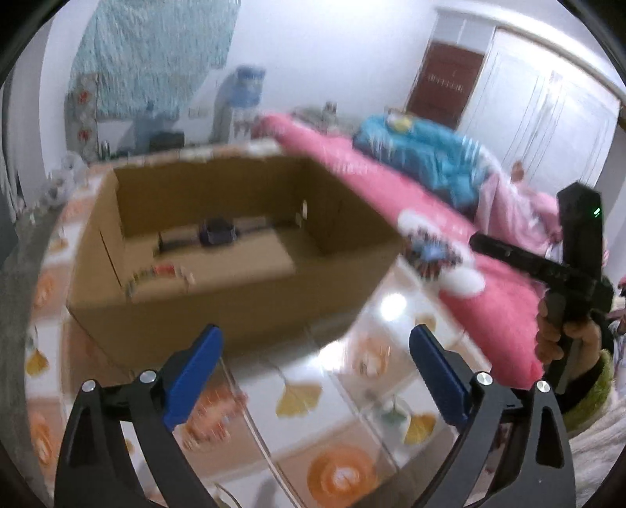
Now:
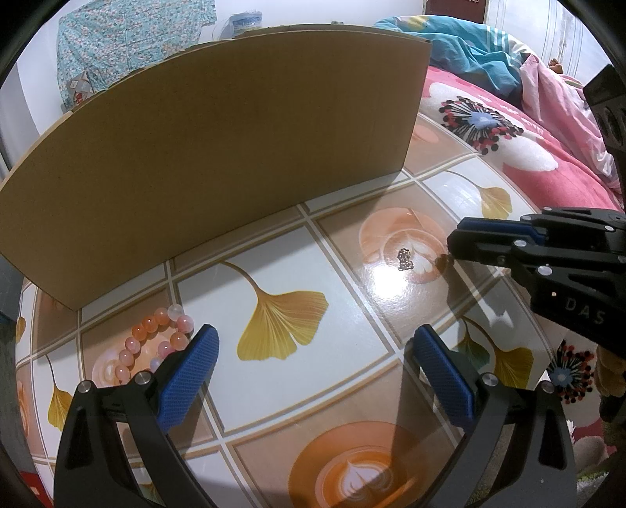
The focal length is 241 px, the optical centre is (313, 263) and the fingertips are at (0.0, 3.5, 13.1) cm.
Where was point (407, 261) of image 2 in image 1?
[364, 366]
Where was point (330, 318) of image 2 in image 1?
[324, 396]
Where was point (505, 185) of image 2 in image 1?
[435, 311]
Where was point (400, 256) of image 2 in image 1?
[360, 363]
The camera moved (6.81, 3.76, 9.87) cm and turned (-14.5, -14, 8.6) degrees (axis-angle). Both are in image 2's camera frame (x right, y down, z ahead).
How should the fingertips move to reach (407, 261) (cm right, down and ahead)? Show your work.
Match in image 1: (364, 366)
Lens distortion: too large to triangulate
Depth by eye ≈ 13.6 cm
Right of the camera ≈ 5.6 cm
Down from the camera ≈ -0.1 cm
Offset = (right, down, depth) - fingertips = (5.6, -0.1, 13.6) - (0.0, 3.5, 13.1) = (5.6, -3.6, 0.5) cm
Between the fingers? no
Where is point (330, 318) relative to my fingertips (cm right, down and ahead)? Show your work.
Match in image 1: (324, 396)
Lens distortion: large, but it mostly cancels out here
Without the rotation = (324, 396) rotated by (14.5, 14, -8.6) degrees = (396, 322)
Disparity in x = 396 - 330 = 66 px
Pixels from centre = 396 - 313 = 83 px
Depth = (focal length * move right - pixels from centre * move ahead) / disparity = (241 * 6.81 - 83 * 9.87) / 66 = (1641.21 - 819.21) / 66 = 822 / 66 = 12.5 cm
Right of the camera = (x - centre x) * depth / focal length = (330 - 313) * 12.5 / 241 = 0.9 cm
Down from the camera = (y - centre y) * depth / focal length = (318 - 263) * 12.5 / 241 = 2.9 cm
Offset = (right, down, depth) - fingertips = (0.9, 2.9, 12.5) - (0.0, 3.5, 13.1) = (0.9, -0.6, -0.6) cm
Between the fingers? yes
